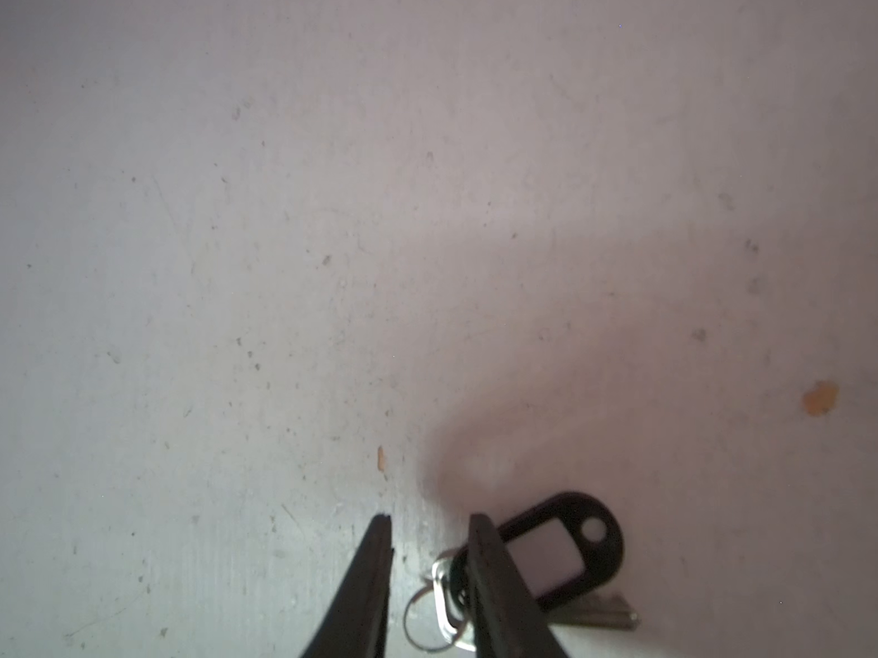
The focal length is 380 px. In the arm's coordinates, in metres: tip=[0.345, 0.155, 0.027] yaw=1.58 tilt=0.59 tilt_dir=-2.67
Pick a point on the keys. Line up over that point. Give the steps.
Keys: pixel (559, 545)
Spot straight below the gripper: (446, 510)
Gap right in the picture ≈ 0.031 m
Gap up in the picture ≈ -0.004 m
Picture right, in the arm's axes = (cos(yaw), sin(yaw)) = (cos(1.58), sin(1.58)) = (-0.009, 1.000)
Picture up, in the arm's axes = (-sin(yaw), cos(yaw)) = (-1.000, -0.009)
Move = gap right × picture right + gap up × picture up = 0.031 × (-0.009, 1.000) + (-0.004) × (-1.000, -0.009) = (0.004, 0.031) m
Target = tip + move = (0.345, 0.155) + (0.004, 0.031) = (0.349, 0.186) m
Distance to move = √(0.004² + 0.031²) = 0.031 m
Lined up before moving (within 0.02 m)? 0.031 ≥ 0.02, so no
